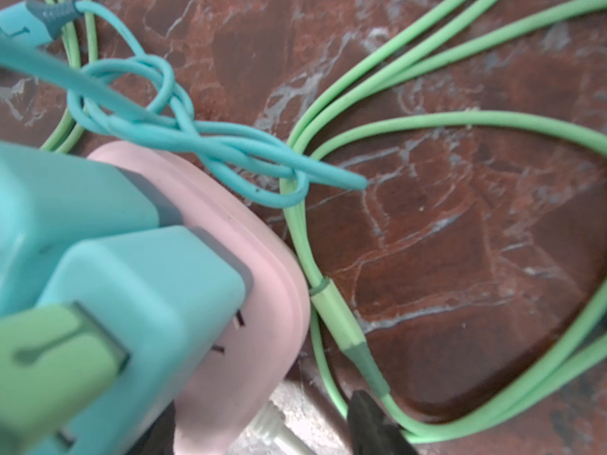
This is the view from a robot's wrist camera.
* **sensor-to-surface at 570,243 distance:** 10.3 cm
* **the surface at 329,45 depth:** 11.0 cm
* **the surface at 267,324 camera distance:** 8.4 cm
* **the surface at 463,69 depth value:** 10.5 cm
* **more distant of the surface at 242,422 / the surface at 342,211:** The surface at 342,211
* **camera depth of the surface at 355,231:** 11.1 cm
